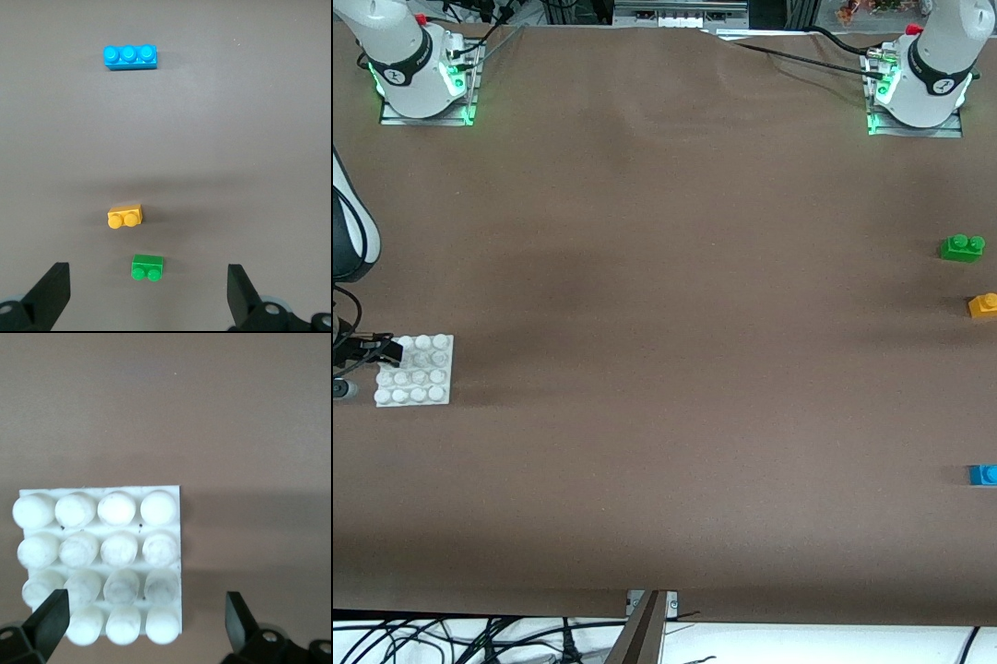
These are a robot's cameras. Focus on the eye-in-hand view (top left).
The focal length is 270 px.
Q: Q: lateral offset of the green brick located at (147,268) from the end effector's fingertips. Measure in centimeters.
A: 2.9 centimeters to the left.
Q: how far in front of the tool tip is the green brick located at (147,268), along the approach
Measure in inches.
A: That'd be 14.2 inches.
